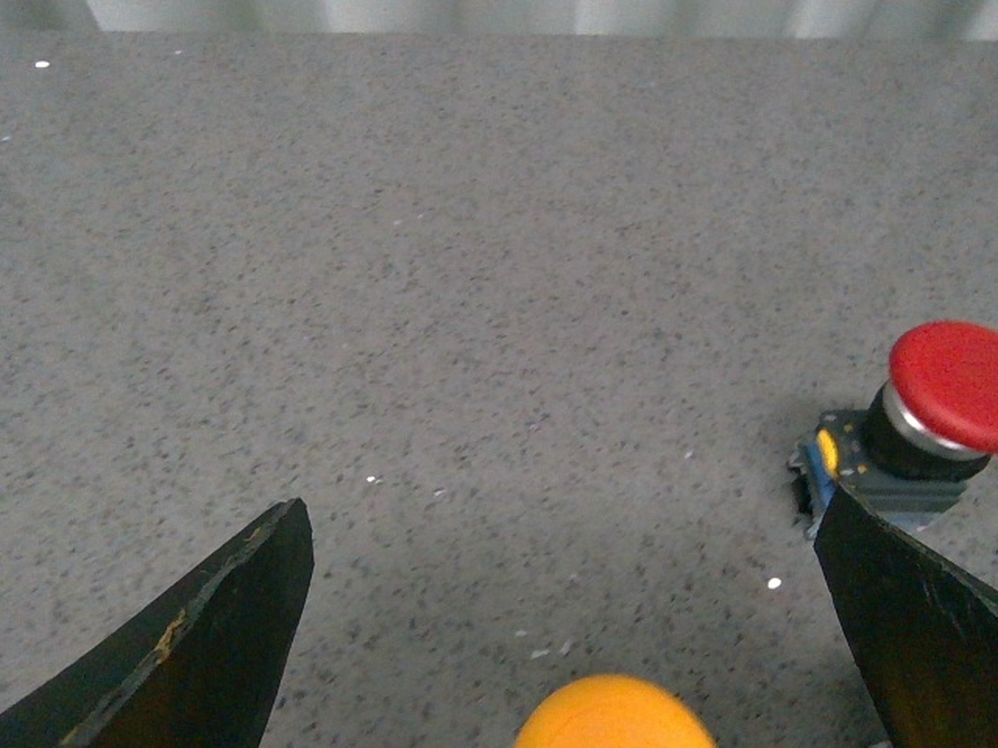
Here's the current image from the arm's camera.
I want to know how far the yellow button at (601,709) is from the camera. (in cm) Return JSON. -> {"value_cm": 10.8}
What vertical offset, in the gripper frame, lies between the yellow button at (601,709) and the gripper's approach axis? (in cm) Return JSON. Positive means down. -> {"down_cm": 3.4}
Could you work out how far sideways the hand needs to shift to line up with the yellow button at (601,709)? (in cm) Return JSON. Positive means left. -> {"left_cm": -0.9}
